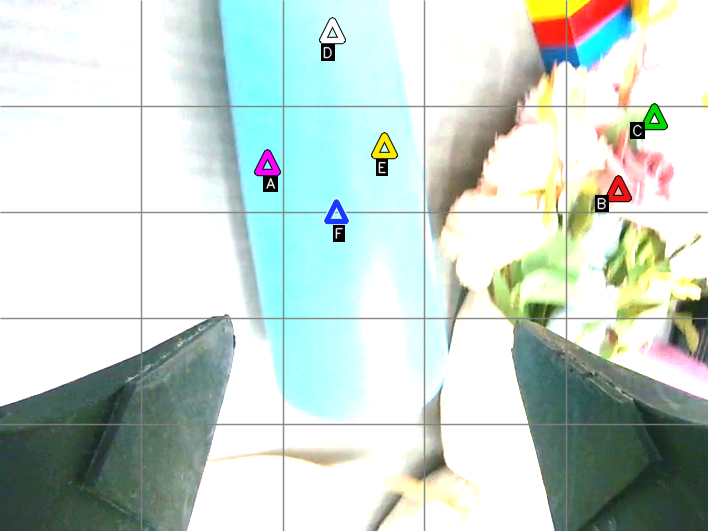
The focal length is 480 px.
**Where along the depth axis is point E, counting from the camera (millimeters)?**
211

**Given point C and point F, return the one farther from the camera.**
point C

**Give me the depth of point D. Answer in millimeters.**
192

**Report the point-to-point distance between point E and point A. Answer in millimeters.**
52

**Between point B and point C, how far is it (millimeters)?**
53

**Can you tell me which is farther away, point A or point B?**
point B

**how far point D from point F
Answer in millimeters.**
73

